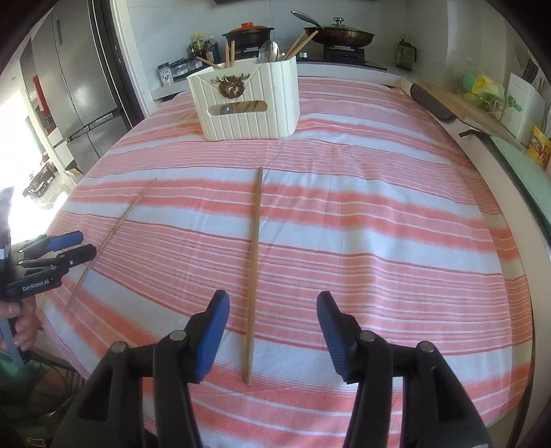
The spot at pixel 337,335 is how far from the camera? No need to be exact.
8 cm
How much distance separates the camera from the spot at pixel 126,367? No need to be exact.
5 cm
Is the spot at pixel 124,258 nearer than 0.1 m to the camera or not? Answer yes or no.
no
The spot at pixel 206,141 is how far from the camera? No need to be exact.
33 cm
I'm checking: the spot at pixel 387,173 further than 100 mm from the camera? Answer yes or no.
yes
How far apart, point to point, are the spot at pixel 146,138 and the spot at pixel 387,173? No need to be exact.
50 cm
